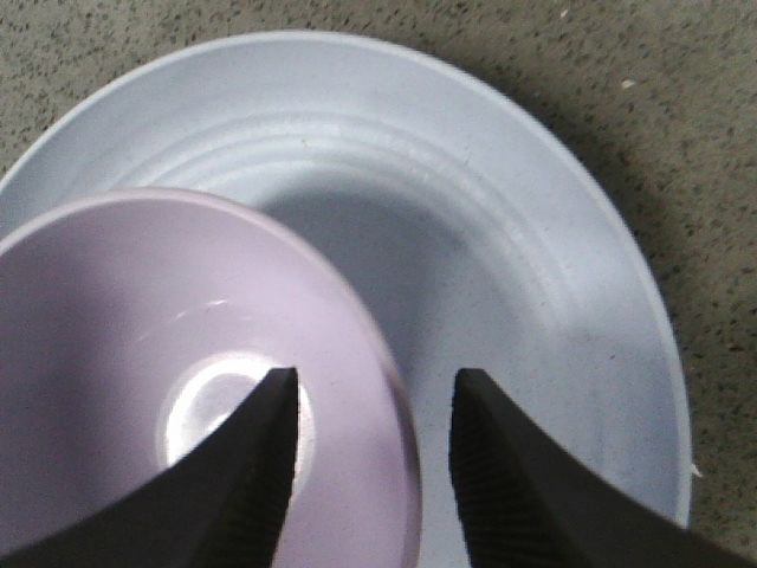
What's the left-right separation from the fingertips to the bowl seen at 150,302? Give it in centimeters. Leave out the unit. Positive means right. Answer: -6.2
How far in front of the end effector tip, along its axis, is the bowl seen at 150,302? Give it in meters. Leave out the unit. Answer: 0.046
